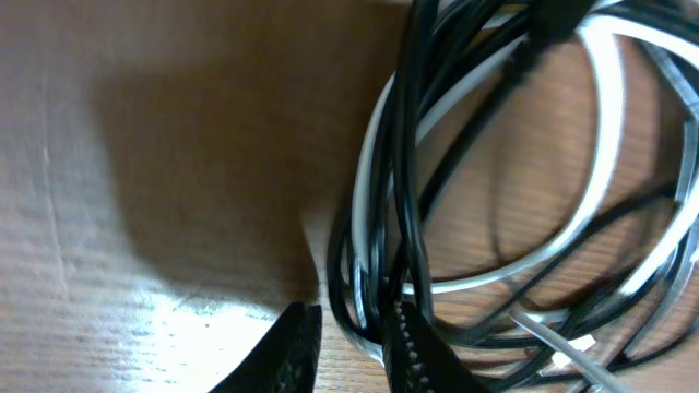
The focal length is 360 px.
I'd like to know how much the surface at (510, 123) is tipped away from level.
0°
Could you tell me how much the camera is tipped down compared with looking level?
63°
